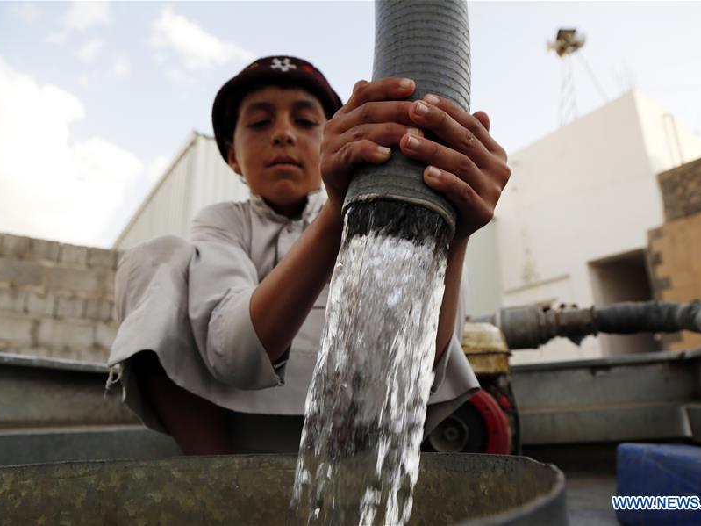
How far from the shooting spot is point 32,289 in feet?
11.0

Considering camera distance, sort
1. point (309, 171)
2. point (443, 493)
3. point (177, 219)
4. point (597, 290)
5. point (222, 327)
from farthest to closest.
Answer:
point (597, 290), point (177, 219), point (309, 171), point (222, 327), point (443, 493)

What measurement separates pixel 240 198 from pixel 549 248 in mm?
4952

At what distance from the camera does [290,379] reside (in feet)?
3.53

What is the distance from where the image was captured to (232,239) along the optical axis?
49.9 inches

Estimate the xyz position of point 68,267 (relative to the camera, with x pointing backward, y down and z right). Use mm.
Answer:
(-3476, 29, -1876)

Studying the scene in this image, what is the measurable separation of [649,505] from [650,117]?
24.8 ft

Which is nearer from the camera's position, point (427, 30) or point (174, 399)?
point (427, 30)

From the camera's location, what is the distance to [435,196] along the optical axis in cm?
56

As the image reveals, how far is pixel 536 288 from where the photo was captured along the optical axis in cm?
803

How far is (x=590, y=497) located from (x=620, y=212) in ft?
20.4

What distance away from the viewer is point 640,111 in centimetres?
701

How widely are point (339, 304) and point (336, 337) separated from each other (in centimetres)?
4

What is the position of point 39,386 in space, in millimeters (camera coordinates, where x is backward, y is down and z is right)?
(-1469, 348, -874)

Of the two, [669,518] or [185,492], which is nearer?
[185,492]

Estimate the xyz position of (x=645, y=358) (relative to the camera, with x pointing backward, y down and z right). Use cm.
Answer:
(-206, 38, 118)

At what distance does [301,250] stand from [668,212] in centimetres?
539

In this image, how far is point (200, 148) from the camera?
511 cm

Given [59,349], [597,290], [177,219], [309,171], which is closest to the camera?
[309,171]

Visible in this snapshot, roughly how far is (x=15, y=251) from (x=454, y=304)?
3.33 m

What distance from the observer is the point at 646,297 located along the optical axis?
7569 mm

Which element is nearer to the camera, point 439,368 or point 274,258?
point 439,368

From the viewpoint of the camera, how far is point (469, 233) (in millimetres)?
672
